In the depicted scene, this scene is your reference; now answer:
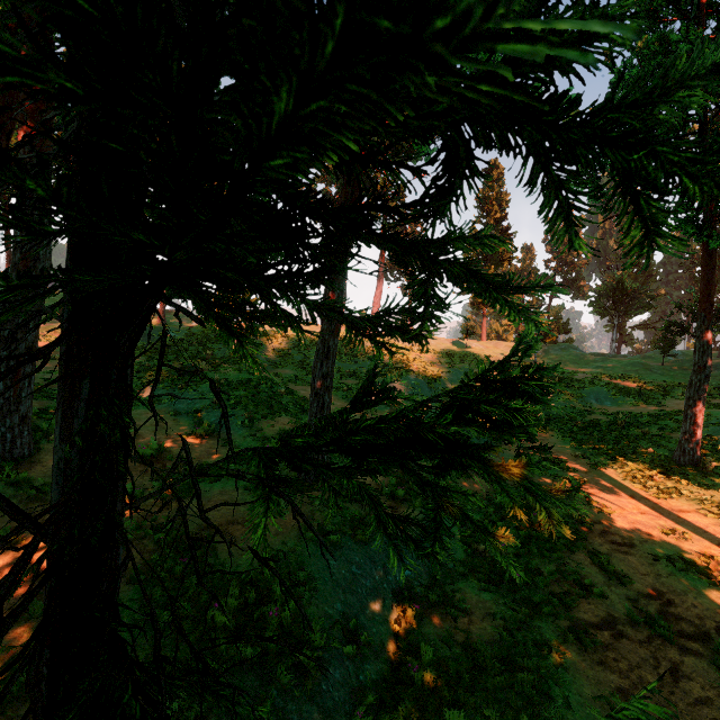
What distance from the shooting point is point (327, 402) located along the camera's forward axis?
9.45 metres

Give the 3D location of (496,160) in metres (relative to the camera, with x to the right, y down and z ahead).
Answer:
(18.39, -26.87, 48.44)

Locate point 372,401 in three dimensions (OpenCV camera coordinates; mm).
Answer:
(124, 393, 3447)

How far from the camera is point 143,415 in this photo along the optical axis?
13.9m

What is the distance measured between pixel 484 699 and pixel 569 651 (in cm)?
199

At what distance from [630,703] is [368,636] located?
603cm

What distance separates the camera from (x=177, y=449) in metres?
11.4

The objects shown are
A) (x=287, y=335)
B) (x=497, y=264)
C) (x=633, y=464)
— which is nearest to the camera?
(x=633, y=464)

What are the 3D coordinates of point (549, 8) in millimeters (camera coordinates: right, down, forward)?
(606, -1124, 1151)

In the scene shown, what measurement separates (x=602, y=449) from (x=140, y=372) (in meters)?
24.0

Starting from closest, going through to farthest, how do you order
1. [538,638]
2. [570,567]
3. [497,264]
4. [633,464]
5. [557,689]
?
1. [557,689]
2. [538,638]
3. [570,567]
4. [633,464]
5. [497,264]

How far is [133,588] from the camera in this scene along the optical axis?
228 inches

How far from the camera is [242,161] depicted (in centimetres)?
109

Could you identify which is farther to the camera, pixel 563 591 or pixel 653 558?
pixel 653 558

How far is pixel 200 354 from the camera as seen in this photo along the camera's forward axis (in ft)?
83.8

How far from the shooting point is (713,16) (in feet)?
51.5

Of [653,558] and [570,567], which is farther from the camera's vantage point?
[653,558]

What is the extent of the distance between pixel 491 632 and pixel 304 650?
3.63m

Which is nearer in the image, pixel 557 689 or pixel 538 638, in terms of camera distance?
pixel 557 689

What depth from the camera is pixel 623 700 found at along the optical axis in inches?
212

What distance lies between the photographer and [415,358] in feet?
98.9

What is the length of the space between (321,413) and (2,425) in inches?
303

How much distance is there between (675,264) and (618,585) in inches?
3356
